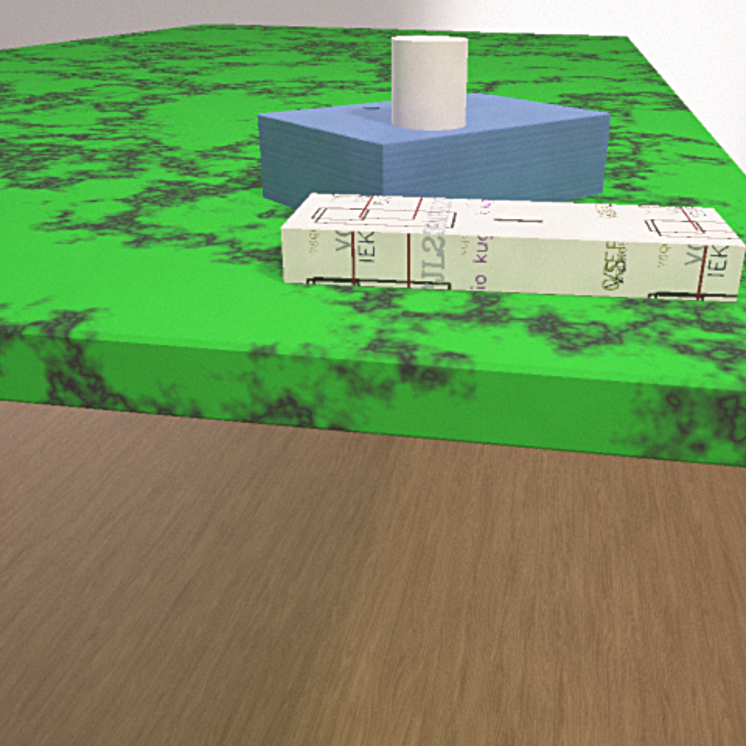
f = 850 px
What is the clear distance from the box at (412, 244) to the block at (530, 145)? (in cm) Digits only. 1
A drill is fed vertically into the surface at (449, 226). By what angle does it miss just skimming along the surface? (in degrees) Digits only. 89
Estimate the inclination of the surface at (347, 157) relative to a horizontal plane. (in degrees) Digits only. 90
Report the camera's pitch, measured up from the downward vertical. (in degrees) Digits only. 65
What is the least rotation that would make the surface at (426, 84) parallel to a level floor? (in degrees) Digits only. 90
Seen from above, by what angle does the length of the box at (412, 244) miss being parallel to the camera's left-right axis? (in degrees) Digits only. 8
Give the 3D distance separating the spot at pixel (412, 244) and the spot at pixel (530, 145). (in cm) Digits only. 14
